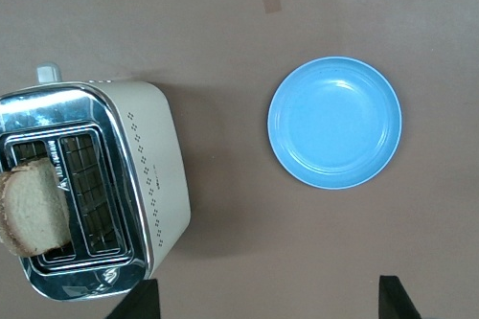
Operator: If we only count the gripper's forward direction, how far is the toaster at x=149, y=170 from the fingertips?
Robot: Approx. 28.4 cm
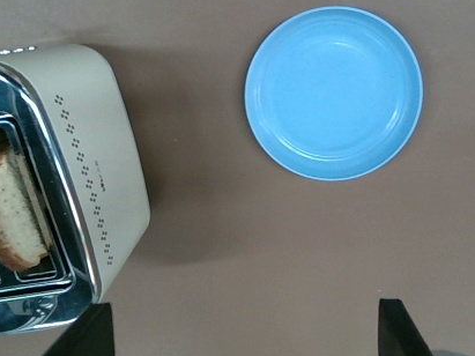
Operator: If we only count the gripper's forward direction, how far is the toaster at x=95, y=171 from the fingertips?
Robot: Approx. 25.7 cm
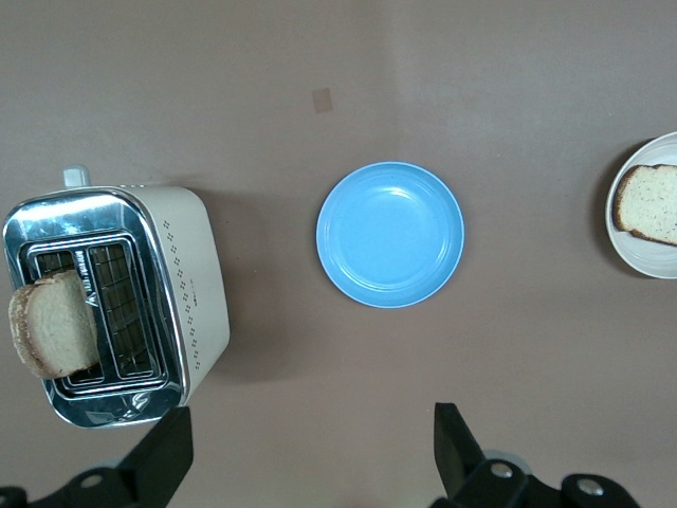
Operator: If we only count the gripper's forward direction, how far is the toaster from the fingertips?
Robot: Approx. 25.5 cm
